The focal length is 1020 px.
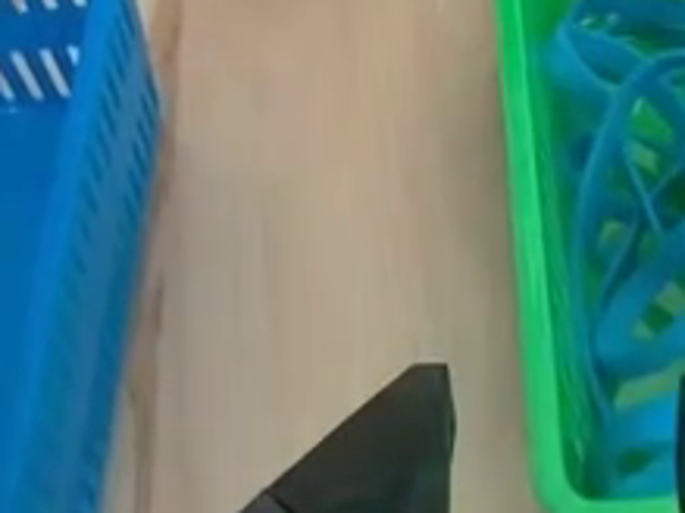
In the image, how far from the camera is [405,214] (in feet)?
0.76

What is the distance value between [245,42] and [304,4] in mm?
19

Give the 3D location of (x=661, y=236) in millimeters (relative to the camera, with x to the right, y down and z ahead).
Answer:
(61, -4, 188)

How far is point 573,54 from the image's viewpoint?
19.7 centimetres

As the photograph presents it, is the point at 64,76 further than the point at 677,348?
Yes

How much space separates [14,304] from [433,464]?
0.18 metres

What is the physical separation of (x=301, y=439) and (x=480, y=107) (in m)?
0.09

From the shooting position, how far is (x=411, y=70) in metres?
0.26

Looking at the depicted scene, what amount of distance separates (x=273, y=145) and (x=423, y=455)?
17.6 centimetres

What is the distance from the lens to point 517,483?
0.20m

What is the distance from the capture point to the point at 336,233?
0.23m

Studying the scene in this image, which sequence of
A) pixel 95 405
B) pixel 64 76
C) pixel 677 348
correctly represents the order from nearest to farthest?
pixel 677 348
pixel 95 405
pixel 64 76

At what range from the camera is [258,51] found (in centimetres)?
26.8

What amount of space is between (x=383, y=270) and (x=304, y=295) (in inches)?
0.71

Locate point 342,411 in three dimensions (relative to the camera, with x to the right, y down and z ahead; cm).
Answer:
(0.1, 3.2, 21.1)

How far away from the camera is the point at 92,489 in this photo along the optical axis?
202 mm

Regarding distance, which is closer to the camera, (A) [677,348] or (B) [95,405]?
(A) [677,348]

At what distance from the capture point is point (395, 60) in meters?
0.26

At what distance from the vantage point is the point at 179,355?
226 mm

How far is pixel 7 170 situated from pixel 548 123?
0.449ft

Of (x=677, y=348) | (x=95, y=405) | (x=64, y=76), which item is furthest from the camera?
(x=64, y=76)

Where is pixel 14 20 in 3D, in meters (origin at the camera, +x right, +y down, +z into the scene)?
(-0.076, -0.056, 0.246)

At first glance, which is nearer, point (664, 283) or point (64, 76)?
point (664, 283)
